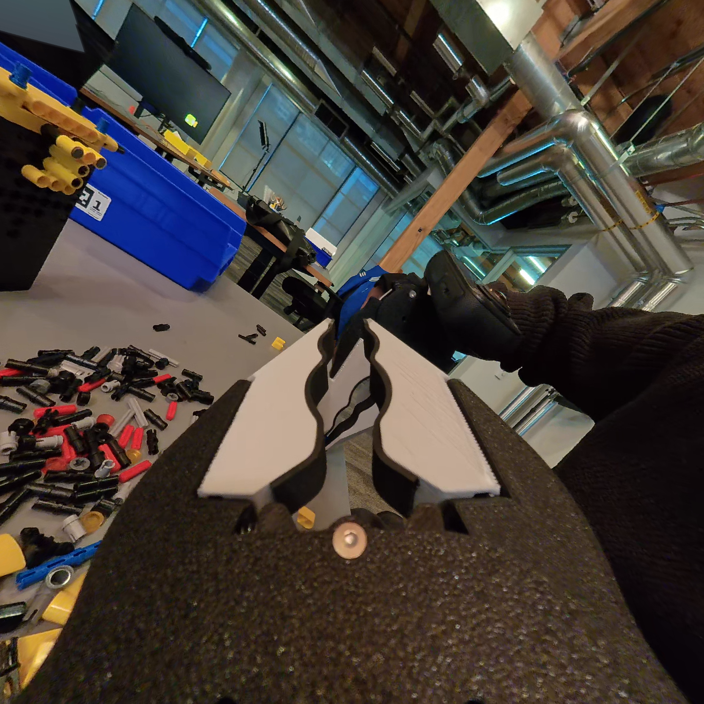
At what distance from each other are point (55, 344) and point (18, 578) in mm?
142

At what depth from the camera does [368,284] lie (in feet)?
7.465

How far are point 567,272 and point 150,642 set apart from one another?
348.0cm

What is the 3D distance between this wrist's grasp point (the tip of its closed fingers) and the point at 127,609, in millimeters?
125

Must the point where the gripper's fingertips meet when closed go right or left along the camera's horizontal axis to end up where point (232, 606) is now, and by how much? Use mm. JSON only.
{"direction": "left", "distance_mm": 18}

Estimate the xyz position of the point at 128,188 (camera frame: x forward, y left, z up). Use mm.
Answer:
(325, 246, 180)

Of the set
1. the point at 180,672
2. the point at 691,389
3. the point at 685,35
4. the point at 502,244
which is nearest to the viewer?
the point at 180,672

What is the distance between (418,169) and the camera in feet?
15.057

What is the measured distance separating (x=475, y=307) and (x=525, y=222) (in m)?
4.458

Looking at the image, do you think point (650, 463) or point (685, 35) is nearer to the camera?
point (650, 463)

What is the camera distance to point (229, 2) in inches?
183.89

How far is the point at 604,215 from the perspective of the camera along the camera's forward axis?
2.351m

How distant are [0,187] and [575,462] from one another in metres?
0.461

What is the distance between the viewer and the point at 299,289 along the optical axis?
2283 mm

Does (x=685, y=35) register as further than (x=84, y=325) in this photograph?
Yes

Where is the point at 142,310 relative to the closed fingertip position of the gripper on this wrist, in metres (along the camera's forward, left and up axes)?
(0.131, 0.202, 0.026)

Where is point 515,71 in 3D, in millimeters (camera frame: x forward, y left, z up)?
(2039, -1127, 1937)

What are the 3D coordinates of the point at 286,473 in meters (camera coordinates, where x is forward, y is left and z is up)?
(0.067, 0.015, -0.027)

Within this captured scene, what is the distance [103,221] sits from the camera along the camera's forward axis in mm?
337

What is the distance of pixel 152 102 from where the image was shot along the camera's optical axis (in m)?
4.292

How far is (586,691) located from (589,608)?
13mm

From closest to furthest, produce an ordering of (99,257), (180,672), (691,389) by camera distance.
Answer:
(180,672) → (691,389) → (99,257)

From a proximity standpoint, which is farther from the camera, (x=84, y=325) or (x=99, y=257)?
(x=99, y=257)

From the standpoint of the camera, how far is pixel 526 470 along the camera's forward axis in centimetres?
6.8

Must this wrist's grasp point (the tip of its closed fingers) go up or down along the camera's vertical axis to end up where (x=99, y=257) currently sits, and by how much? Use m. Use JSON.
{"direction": "up", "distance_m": 0.084}

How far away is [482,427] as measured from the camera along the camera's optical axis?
0.259 ft

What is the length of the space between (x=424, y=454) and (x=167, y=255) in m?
0.409
